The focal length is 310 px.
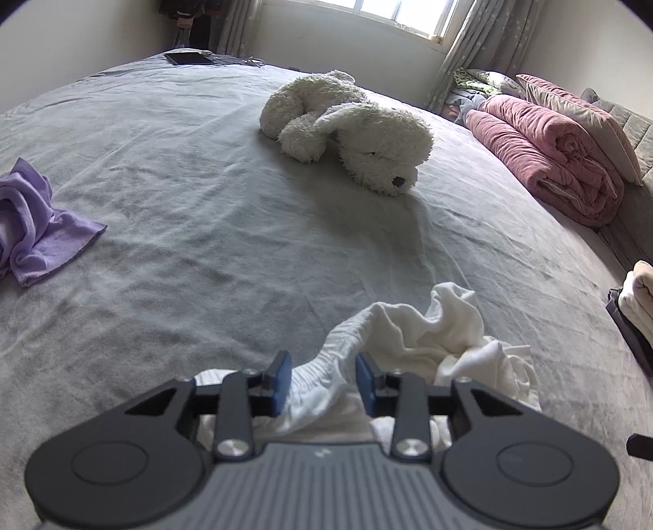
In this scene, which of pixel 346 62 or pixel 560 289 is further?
pixel 346 62

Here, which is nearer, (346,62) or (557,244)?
(557,244)

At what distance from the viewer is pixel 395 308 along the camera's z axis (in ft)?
0.609

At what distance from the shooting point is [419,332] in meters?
0.186

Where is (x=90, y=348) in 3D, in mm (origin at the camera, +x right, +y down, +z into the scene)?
(-140, 37, 143)

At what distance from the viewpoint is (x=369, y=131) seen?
0.340 m

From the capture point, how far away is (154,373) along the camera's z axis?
151 mm

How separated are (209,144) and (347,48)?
2.186m

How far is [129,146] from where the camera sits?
0.318m

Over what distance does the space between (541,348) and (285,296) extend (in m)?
0.278

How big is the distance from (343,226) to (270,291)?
4.81 inches

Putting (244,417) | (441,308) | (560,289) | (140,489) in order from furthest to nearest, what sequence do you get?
(560,289)
(441,308)
(244,417)
(140,489)

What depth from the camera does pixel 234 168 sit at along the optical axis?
1.067 feet

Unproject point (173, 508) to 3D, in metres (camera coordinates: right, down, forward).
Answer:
(-0.027, 0.040, 0.040)

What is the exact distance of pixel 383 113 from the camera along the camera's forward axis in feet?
1.108

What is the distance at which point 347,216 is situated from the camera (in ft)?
1.045

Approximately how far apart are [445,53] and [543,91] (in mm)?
1307

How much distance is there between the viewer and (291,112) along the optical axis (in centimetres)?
41.1

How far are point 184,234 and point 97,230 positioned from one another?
0.079m

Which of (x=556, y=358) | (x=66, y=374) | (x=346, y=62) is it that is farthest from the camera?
(x=346, y=62)

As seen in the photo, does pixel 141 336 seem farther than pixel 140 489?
Yes

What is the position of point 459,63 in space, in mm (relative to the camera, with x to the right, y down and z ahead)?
(1014, -1641, 1621)

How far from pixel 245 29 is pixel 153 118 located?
6.671ft
